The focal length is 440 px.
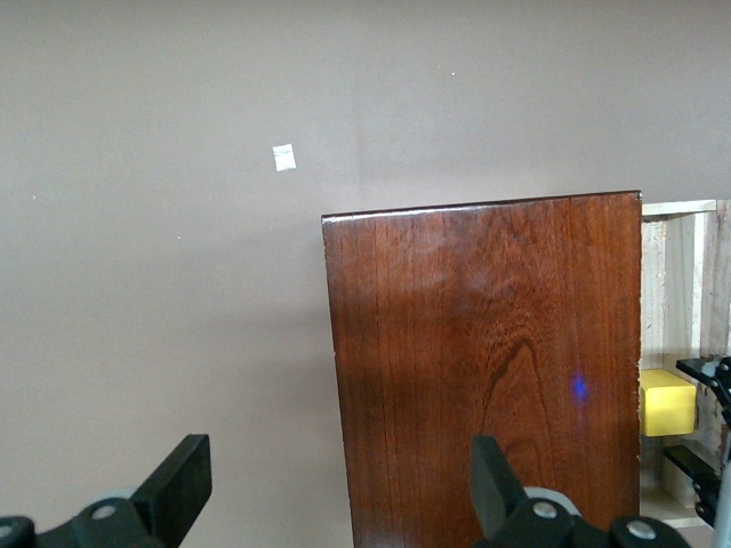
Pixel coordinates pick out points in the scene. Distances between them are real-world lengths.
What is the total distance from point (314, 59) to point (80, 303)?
42.7 cm

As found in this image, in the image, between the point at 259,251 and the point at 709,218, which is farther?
the point at 259,251

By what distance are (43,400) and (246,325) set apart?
29.1cm

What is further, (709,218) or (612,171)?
(612,171)

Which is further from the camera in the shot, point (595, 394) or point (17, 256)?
point (17, 256)

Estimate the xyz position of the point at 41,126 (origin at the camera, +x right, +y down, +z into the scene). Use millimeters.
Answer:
(-399, -187, 535)

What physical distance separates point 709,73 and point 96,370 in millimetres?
861

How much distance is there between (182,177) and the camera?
54.6 centimetres

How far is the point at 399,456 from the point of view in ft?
1.244

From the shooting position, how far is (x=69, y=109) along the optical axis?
0.533m

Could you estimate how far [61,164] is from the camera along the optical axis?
542 millimetres

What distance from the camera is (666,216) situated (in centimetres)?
43.5

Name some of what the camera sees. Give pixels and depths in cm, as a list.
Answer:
- drawer (682,287): 42.8 cm

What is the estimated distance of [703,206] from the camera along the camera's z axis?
393 millimetres

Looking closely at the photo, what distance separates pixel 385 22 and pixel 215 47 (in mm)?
205

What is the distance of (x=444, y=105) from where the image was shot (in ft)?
1.767

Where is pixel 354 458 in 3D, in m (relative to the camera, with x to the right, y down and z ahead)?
(-0.012, 0.154, 0.379)

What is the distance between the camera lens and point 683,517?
1.445 feet
